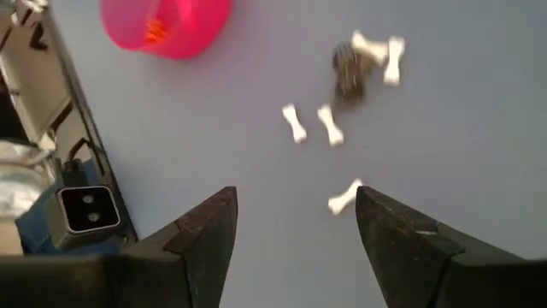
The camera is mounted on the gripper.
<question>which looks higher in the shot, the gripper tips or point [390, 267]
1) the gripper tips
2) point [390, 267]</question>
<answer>1</answer>
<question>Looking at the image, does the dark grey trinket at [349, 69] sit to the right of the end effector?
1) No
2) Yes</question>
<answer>2</answer>
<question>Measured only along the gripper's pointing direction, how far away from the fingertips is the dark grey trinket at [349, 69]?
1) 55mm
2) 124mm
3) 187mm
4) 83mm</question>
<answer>4</answer>
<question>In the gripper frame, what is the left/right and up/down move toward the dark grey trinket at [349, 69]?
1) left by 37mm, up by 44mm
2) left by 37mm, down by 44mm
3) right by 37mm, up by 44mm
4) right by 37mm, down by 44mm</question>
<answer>3</answer>
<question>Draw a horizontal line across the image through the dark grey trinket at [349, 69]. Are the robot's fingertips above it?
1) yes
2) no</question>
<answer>2</answer>
